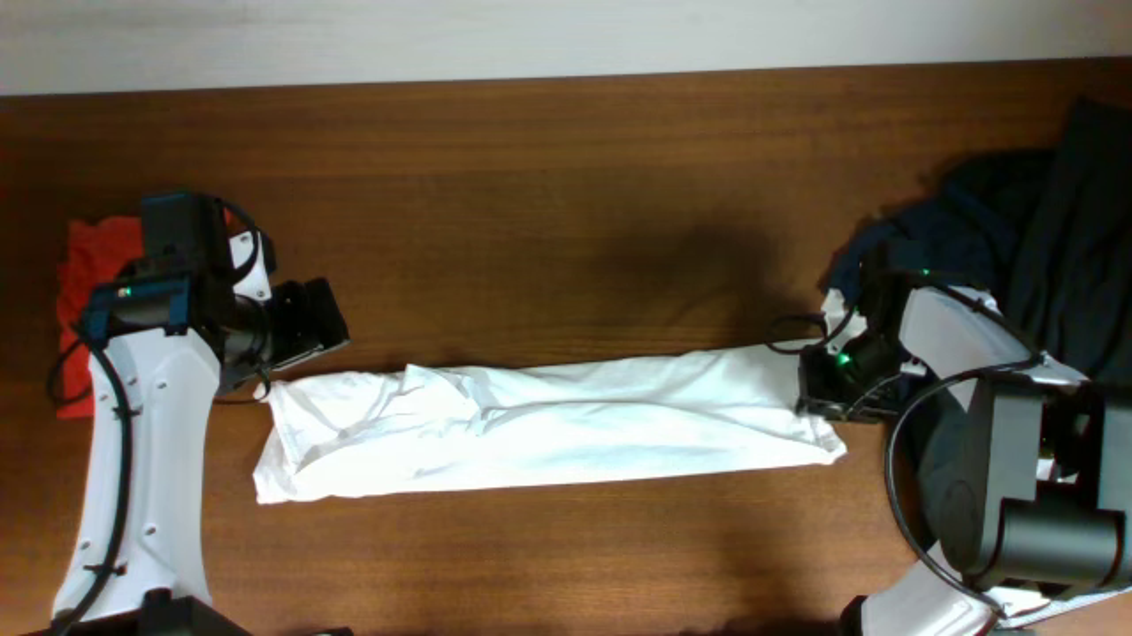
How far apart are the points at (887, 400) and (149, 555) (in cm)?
69.3
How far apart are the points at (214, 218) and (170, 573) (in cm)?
30.0
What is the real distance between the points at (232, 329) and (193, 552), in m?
0.170
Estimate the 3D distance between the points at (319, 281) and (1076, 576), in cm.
61.2
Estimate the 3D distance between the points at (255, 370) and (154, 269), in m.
0.143
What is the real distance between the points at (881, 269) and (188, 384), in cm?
61.7
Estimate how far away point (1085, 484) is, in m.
0.502
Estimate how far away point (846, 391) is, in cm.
81.9
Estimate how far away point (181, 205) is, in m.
0.591
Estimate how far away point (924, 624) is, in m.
0.593
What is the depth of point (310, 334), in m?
0.696
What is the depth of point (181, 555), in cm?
43.7
